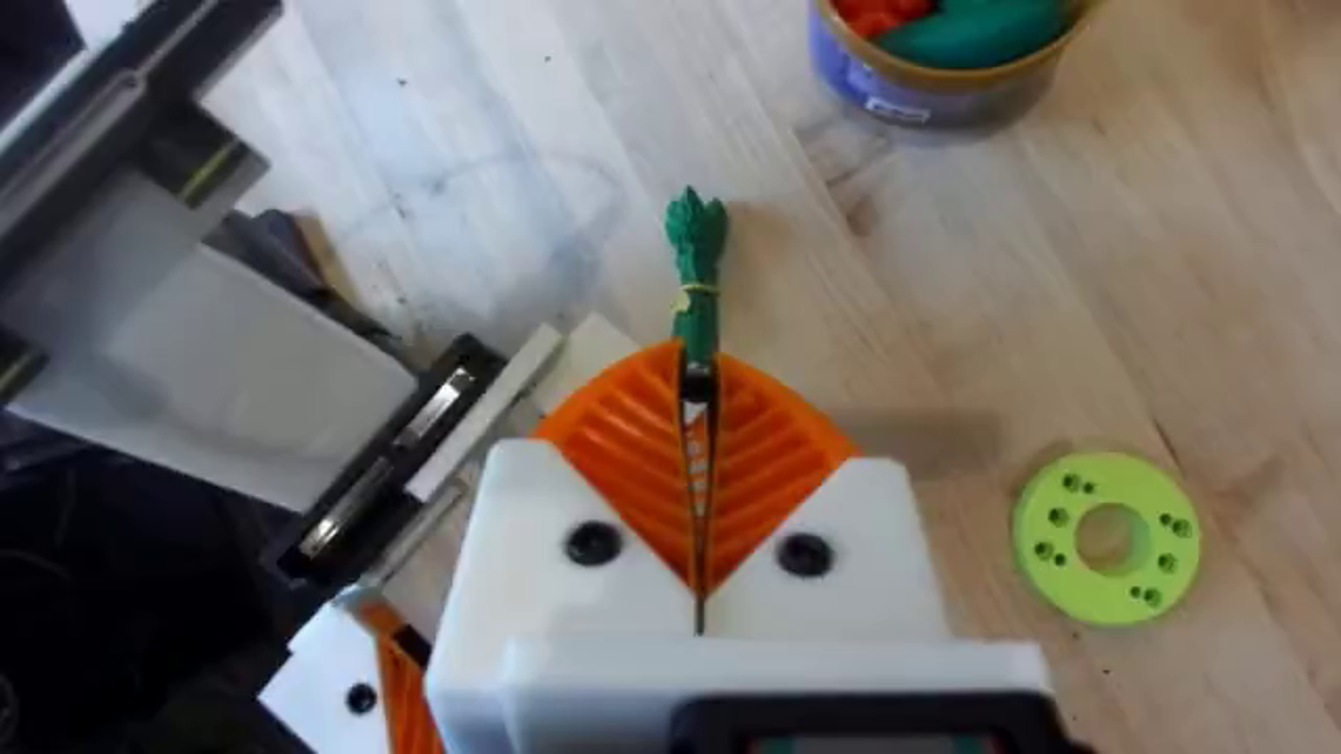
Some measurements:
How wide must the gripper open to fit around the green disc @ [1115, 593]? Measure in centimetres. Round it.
9 cm
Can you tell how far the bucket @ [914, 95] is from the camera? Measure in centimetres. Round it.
37 cm
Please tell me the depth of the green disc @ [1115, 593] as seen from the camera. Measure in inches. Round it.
15 in
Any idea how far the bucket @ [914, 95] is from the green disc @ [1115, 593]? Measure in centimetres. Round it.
27 cm
